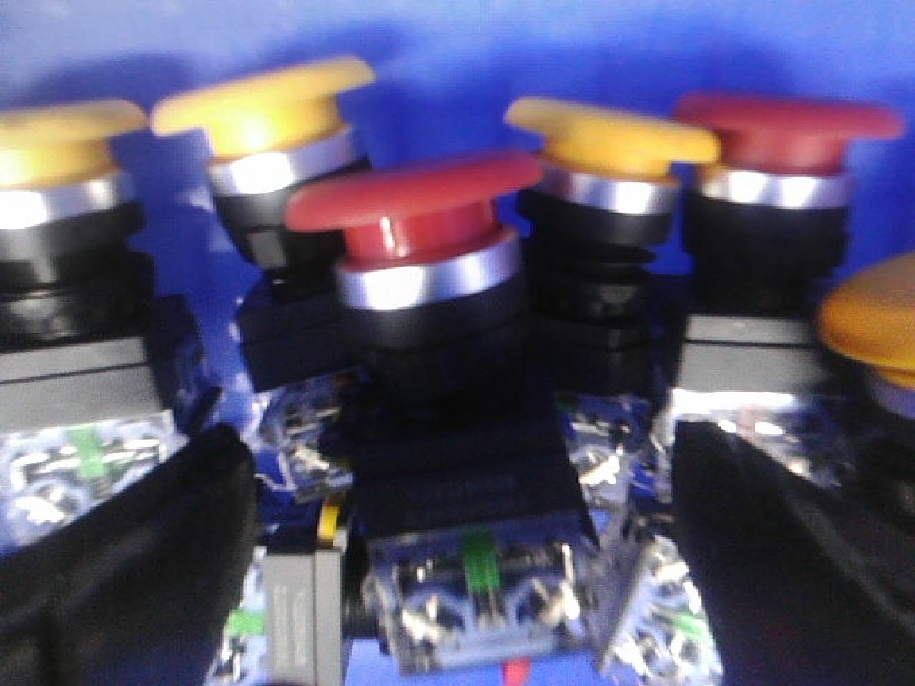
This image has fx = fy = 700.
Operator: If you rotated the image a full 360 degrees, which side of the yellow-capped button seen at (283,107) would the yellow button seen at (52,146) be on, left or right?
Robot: Left
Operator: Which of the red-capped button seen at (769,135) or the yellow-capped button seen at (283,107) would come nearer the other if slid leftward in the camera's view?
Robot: The red-capped button
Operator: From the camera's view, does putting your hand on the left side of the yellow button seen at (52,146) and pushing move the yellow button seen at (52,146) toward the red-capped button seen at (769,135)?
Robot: Yes
